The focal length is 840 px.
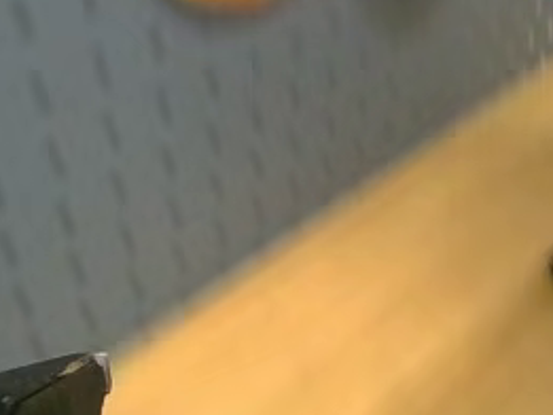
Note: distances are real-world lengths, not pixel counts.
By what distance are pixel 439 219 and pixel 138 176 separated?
176 mm

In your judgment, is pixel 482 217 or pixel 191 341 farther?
pixel 482 217

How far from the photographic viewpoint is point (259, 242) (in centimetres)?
38.9

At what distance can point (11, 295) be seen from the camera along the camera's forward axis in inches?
11.60

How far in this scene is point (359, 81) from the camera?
15.49 inches

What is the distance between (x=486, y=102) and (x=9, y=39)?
0.315 meters

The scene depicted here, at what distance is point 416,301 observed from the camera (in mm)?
380

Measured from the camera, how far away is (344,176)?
419 millimetres

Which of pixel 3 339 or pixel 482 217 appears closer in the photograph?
pixel 3 339

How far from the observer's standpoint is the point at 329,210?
1.386 feet

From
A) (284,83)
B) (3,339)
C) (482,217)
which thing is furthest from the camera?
(482,217)

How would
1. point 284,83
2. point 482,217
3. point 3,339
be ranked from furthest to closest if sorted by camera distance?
1. point 482,217
2. point 284,83
3. point 3,339

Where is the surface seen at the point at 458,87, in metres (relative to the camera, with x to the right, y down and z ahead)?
(0.100, -0.065, 0.465)

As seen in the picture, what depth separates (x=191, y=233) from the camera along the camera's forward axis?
0.352m

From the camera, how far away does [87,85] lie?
0.283 m

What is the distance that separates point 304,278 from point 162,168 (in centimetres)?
10.1

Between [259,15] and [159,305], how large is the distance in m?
0.125

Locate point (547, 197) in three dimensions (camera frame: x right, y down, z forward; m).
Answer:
(0.144, -0.005, 0.443)

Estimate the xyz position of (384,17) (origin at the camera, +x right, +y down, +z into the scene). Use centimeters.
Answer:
(4.9, -8.4, 38.6)

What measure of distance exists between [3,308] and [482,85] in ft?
0.997

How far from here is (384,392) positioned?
1.106 feet

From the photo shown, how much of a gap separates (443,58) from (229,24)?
160 mm

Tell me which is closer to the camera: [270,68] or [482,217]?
[270,68]
